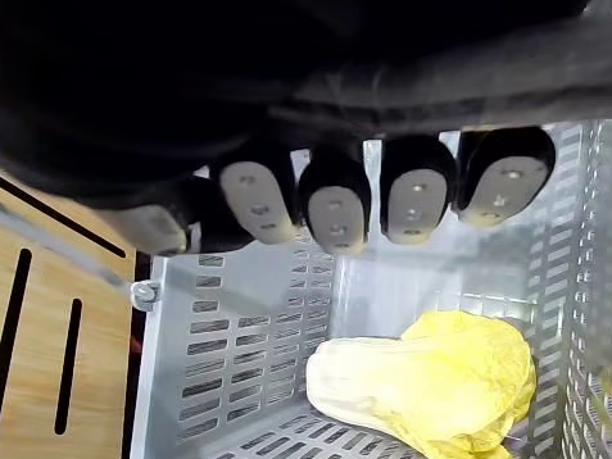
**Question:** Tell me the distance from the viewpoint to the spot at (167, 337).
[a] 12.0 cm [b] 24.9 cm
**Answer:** [b] 24.9 cm

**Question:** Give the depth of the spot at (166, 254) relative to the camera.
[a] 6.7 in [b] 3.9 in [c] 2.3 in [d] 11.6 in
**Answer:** [b] 3.9 in

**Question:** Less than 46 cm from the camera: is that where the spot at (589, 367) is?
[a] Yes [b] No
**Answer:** [a] Yes

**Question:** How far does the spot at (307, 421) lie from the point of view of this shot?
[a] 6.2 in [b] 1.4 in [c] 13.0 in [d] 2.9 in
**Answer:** [c] 13.0 in

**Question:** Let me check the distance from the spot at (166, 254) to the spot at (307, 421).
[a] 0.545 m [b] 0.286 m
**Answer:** [b] 0.286 m

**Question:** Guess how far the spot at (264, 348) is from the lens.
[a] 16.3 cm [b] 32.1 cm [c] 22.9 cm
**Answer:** [b] 32.1 cm

